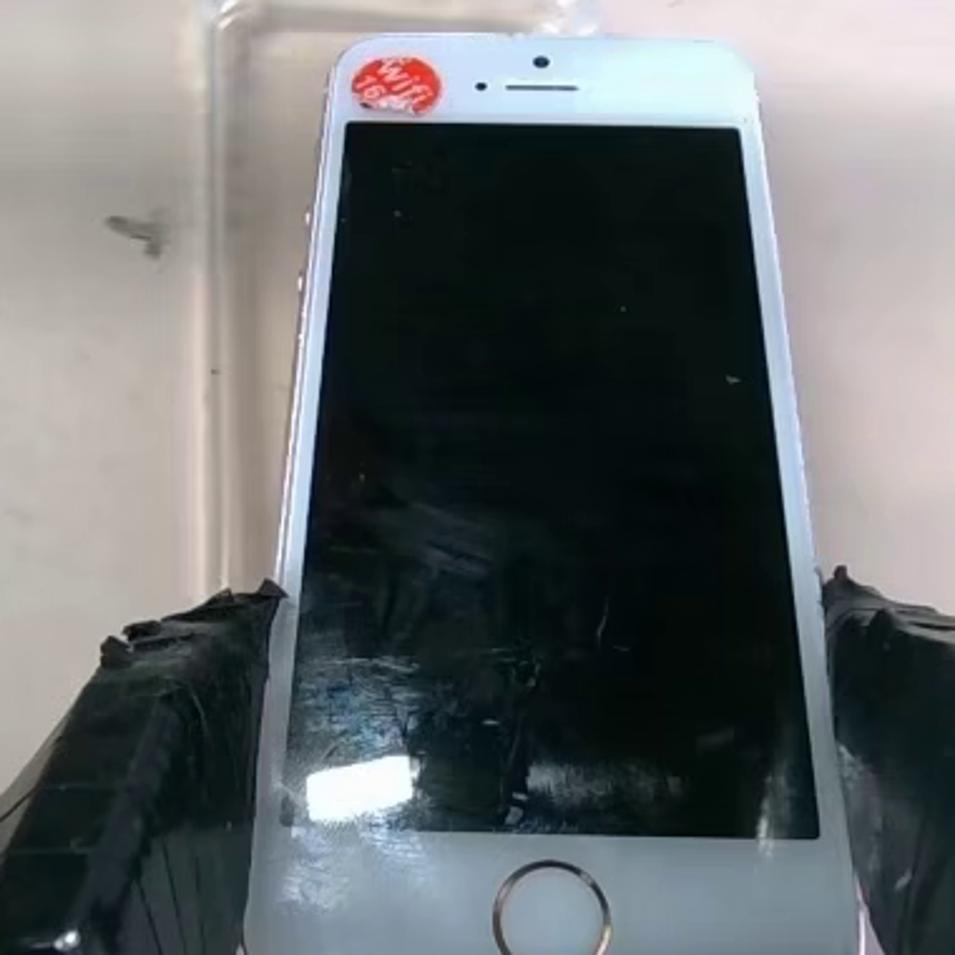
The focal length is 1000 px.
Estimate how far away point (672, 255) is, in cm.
11.8
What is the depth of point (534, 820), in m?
0.09
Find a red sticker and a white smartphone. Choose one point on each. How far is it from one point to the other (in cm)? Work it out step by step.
Red sticker: pixel (393, 84), depth ≈ 12.6 cm
White smartphone: pixel (549, 805), depth ≈ 9.3 cm
Offset in the image plane ≈ 8.5 cm
Depth offset = 12.6 − 9.3 = 3.3 cm
Distance = √(offset in the image plane² + depth offset²) = √(8.5² + 3.3²) = 9.1 cm
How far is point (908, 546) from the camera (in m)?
0.12
